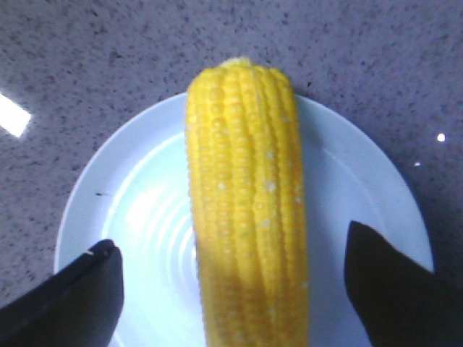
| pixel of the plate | (130, 203) |
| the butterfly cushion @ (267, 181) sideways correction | No butterfly cushion in view |
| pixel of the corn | (246, 203) |
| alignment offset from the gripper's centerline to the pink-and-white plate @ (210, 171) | Not in frame |
